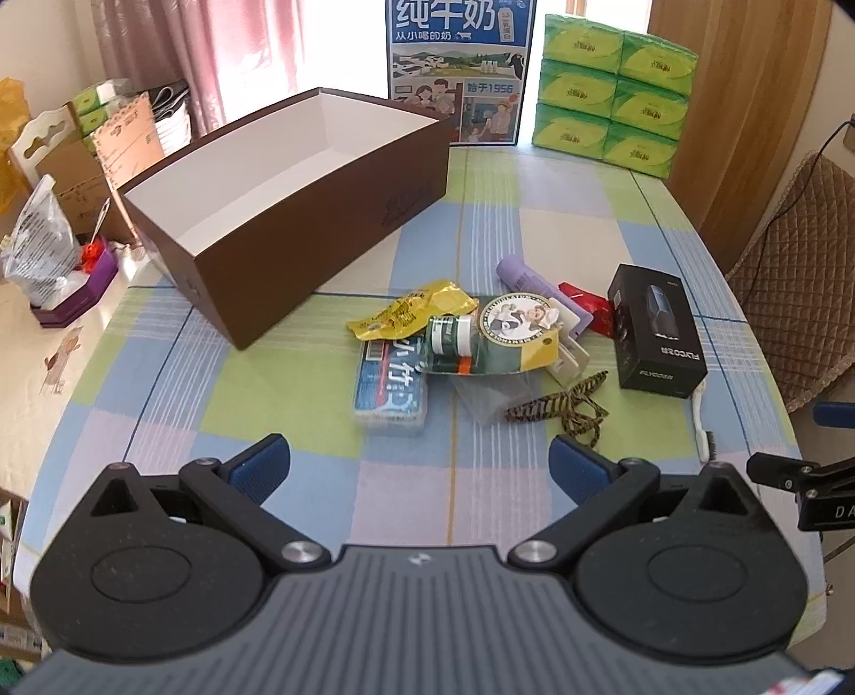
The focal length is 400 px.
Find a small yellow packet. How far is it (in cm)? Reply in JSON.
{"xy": [405, 317], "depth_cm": 33.5}
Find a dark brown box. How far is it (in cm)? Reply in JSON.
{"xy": [283, 179], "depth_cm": 52.2}
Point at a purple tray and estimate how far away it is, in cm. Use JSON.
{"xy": [87, 295], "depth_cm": 72.0}
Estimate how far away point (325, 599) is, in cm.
4.8
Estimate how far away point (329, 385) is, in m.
0.329
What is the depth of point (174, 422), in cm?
29.7
